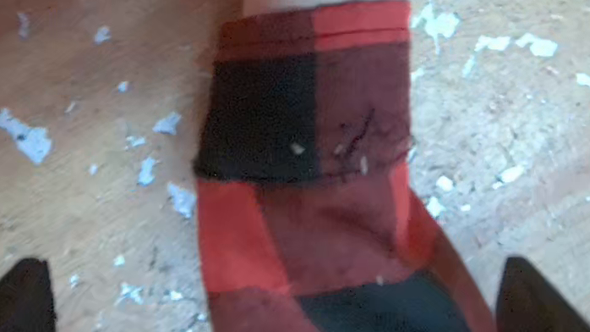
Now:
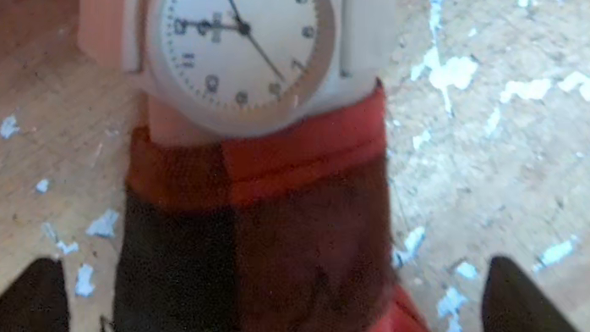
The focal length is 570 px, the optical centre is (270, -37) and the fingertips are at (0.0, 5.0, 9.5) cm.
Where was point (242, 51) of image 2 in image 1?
out of view
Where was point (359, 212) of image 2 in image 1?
[398, 72]
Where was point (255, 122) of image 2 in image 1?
out of view
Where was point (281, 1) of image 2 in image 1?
out of view
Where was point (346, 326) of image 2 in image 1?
[386, 150]
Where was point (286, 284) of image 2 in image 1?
[349, 112]
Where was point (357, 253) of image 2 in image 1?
[395, 100]
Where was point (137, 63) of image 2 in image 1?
out of view
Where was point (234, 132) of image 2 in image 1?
out of view
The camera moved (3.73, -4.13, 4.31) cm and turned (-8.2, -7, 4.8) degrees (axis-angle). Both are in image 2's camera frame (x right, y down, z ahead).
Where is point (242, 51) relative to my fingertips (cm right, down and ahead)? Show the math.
Same point in image 1: out of view, so can't triangulate
Depth ≈ 9.7 cm
Right of the camera = (x - centre x) * depth / focal length = (242 - 270) * 9.7 / 570 = -0.5 cm
Down from the camera = (y - centre y) * depth / focal length = (51 - (-37)) * 9.7 / 570 = 1.5 cm
From the fingertips = (right, down, depth) - fingertips = (-0.5, 1.5, 9.7) - (0.0, 5.0, 9.5) = (-0.5, -3.5, 0.2) cm
If I closed now, would that point be between the fingertips? no
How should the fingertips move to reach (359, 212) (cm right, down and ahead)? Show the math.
Same point in image 1: (398, 72)
Lens distortion: small
Without the rotation = (398, 72) rotated by (8.2, 7, -4.8) degrees = (476, -23)
Shift in y = -23 - 212 = -235 px
Pixels from centre = -23 - (-37) = 14 px
Depth = (focal length * move down - pixels from centre * move ahead) / shift = (570 * (-4.13) - 14 * 4.31) / (-235) = (-2354.1 - 60.34) / (-235) = -2414.44 / (-235) = 10.3 cm
Right of the camera ≈ 1.6 cm
Down from the camera ≈ 4.2 cm
From the fingertips = (right, down, depth) - fingertips = (1.6, 4.2, 10.3) - (0.0, 5.0, 9.5) = (1.6, -0.8, 0.8) cm
If I closed now, would that point be between the fingertips? maybe
